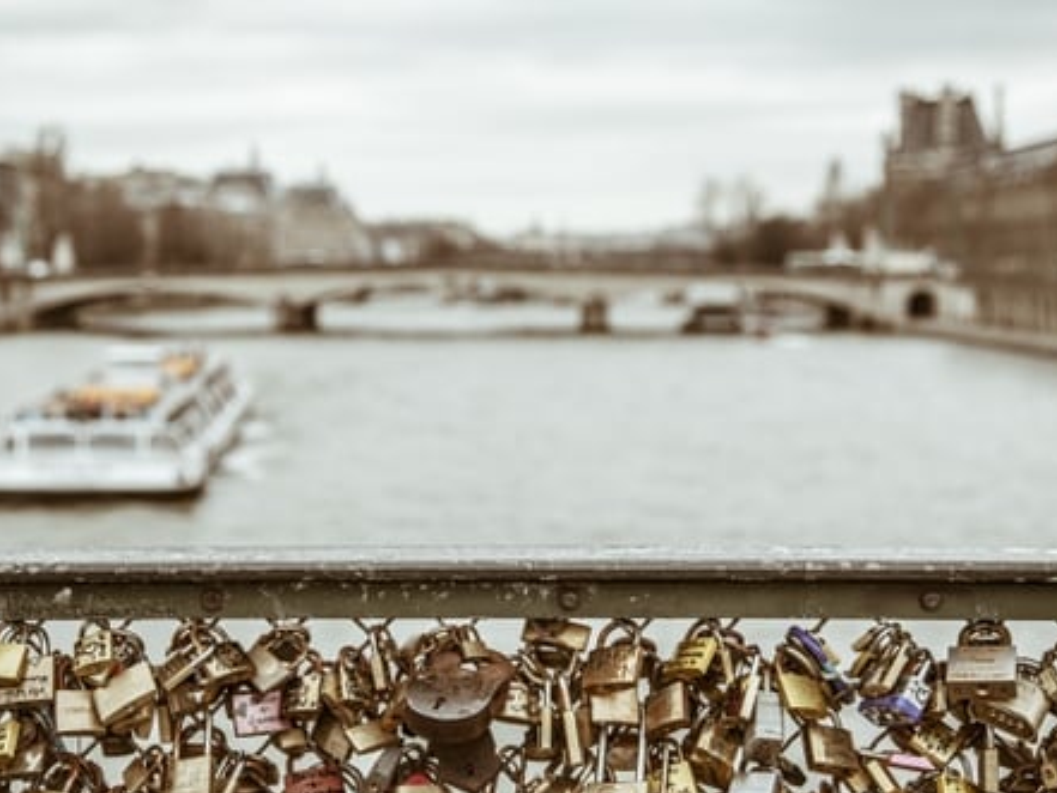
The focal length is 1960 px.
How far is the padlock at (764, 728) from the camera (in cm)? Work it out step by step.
Edges: (777, 693), (757, 764)
Physical span ~ 8.6 cm
Span in pixels = sqrt((777 - 757)**2 + (764 - 693)**2) = 74 px
Depth = focal length * physical span / span in pixels = 1960 * 8.6 / 74 = 227.8 cm
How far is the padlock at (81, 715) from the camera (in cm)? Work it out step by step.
Edges: (55, 727), (103, 727)
Physical span ~ 5.6 cm
Span in pixels = 103 - 55 = 48 px
Depth = focal length * physical span / span in pixels = 1960 * 5.6 / 48 = 228.7 cm
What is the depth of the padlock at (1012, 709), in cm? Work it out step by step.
Edges: (980, 720), (1038, 666)
Physical span ~ 9.2 cm
Span in pixels = sqrt((1038 - 980)**2 + (720 - 666)**2) = 79 px
Depth = focal length * physical span / span in pixels = 1960 * 9.2 / 79 = 228.3 cm
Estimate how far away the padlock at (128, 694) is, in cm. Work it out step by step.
Edges: (96, 716), (154, 673)
Physical span ~ 8.3 cm
Span in pixels = sqrt((154 - 96)**2 + (716 - 673)**2) = 72 px
Depth = focal length * physical span / span in pixels = 1960 * 8.3 / 72 = 225.9 cm
